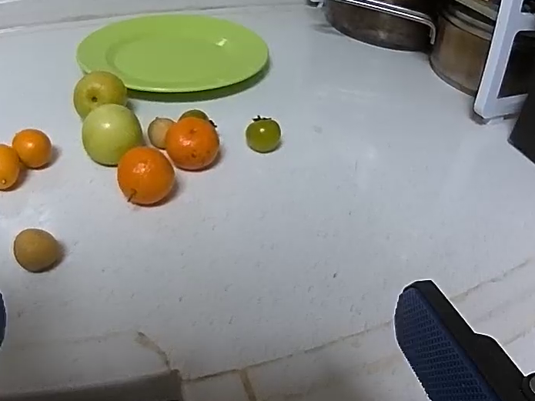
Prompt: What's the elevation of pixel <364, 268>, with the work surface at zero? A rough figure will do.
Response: About 0 cm

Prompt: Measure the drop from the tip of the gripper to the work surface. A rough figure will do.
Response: About 13 cm

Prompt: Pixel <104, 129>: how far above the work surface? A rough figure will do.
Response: About 3 cm

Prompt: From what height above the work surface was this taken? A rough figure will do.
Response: About 23 cm

